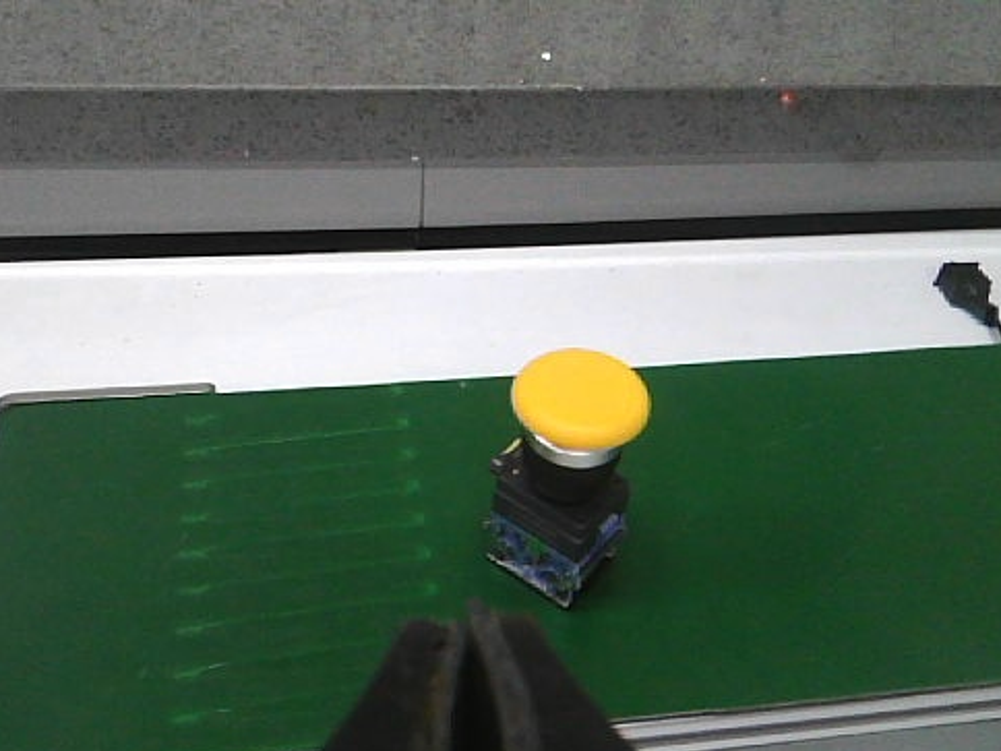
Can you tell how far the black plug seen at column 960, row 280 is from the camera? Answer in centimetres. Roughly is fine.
roughly 56 cm
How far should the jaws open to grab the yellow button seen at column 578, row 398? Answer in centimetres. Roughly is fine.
roughly 4 cm
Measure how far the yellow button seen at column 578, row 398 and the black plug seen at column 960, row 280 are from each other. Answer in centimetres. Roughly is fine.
roughly 37 cm
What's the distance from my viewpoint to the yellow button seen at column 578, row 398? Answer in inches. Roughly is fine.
roughly 11 in
